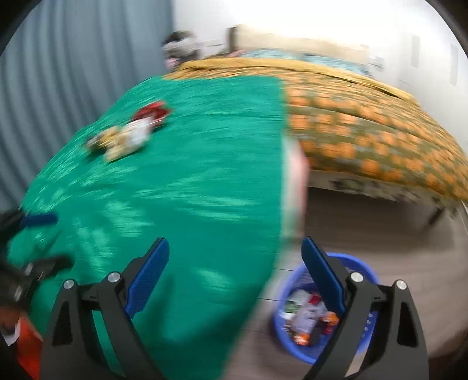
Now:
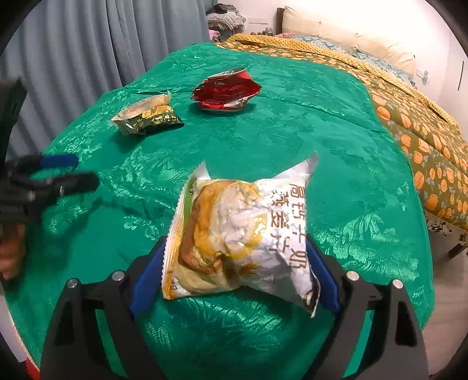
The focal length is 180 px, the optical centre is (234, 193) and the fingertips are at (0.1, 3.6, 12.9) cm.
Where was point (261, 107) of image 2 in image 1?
[175, 123]
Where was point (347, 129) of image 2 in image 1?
[239, 123]
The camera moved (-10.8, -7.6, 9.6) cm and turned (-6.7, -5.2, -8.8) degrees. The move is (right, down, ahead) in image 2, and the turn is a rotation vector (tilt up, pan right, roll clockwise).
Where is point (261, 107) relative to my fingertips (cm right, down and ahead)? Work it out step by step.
Match in image 1: (175, 123)
Lens distortion: too large to triangulate
Depth ~ 23.8 cm
Right of the camera ~ 3.9 cm
Down from the camera ~ -12.5 cm
Offset = (right, down, depth) - fingertips = (3.9, -12.5, 23.8) - (0.1, 3.6, 12.9) = (3.8, -16.1, 10.9) cm
Would closing now pinch that exact spot? no
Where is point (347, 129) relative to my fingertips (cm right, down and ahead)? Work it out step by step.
Match in image 1: (239, 123)
Lens distortion: too large to triangulate
Depth ~ 20.6 cm
Right of the camera ~ 16.0 cm
Down from the camera ~ -9.0 cm
Offset = (right, down, depth) - fingertips = (16.0, -9.0, 20.6) - (0.1, 3.6, 12.9) = (15.9, -12.6, 7.7) cm
Would closing now pinch that exact spot? no
